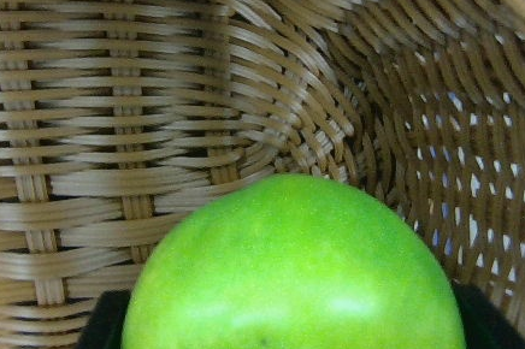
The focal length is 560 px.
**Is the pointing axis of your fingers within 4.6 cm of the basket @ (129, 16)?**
no

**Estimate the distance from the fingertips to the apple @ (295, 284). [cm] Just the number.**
4.7

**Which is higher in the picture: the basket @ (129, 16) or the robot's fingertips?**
the basket @ (129, 16)

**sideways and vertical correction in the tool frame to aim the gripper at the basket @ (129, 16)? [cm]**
left by 4.7, up by 8.3

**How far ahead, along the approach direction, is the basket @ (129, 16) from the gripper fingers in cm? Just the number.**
1.8

